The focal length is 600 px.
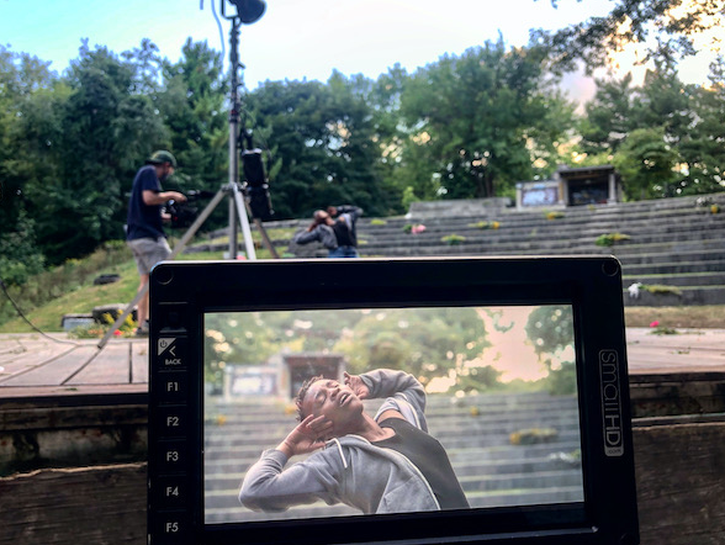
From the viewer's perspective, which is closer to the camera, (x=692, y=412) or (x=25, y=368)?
(x=692, y=412)

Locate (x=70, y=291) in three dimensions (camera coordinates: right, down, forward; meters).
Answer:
(-4.88, 0.32, 10.04)

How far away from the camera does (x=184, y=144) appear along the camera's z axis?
18.4 m

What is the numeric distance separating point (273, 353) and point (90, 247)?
54.4 feet

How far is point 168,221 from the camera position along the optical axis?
344 cm

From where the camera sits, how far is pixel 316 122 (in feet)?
73.7

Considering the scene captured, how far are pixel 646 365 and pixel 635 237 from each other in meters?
7.06

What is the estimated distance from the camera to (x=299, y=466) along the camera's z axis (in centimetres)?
58

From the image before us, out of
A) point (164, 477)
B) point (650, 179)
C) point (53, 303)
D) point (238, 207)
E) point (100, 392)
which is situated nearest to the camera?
point (164, 477)

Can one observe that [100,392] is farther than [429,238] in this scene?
No

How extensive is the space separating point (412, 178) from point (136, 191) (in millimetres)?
19869

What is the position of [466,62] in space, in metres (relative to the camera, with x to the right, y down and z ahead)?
(3.93, -7.93, 22.54)

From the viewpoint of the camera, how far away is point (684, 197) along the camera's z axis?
9843 millimetres

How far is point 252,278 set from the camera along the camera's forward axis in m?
0.56

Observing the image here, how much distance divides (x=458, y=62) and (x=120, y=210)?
13834mm

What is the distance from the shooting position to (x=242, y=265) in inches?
21.9

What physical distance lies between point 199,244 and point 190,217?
805 centimetres

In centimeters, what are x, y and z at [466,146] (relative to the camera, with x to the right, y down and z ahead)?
(393, -476, 2251)

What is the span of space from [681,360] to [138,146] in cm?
1646

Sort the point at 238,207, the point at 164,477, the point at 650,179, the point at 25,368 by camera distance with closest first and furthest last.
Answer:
the point at 164,477 < the point at 25,368 < the point at 238,207 < the point at 650,179

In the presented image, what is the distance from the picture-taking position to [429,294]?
61 centimetres

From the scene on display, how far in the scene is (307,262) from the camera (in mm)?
566

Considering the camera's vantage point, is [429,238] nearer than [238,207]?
No
